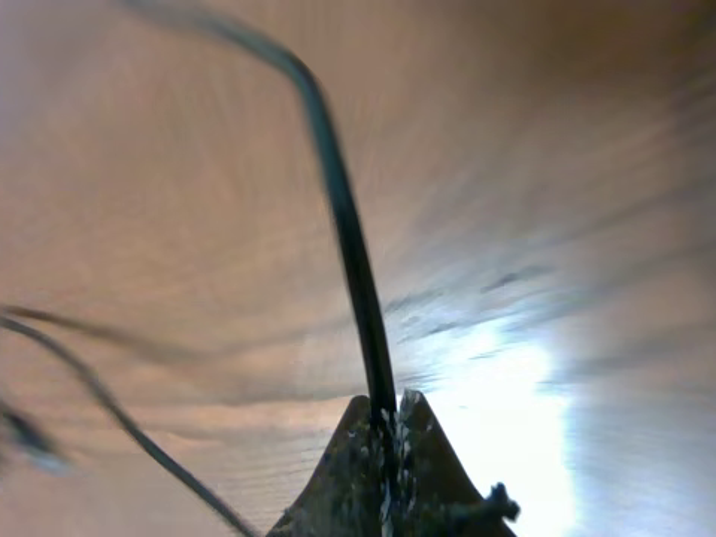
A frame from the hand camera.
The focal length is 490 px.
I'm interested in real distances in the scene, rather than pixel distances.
The distance from the point at (167,510) to the point at (455,393) is 199 millimetres.
The actual distance between the point at (324,351) and the point at (680,346) is close to 132 millimetres.
Of the point at (680,346) and the point at (233,346), the one nearer the lens is the point at (680,346).
Ranking the point at (0,400) and the point at (578,154) by depth, the farther comes out as the point at (0,400).
The camera sees the point at (455,393) at a depth of 190 millimetres.
The distance between the lens and the point at (167,510) is 284 millimetres.
The distance of the point at (578,154) from the point at (233,346) is about 165 millimetres.
Along the camera's viewing axis, the point at (324,351) is 208 millimetres out.
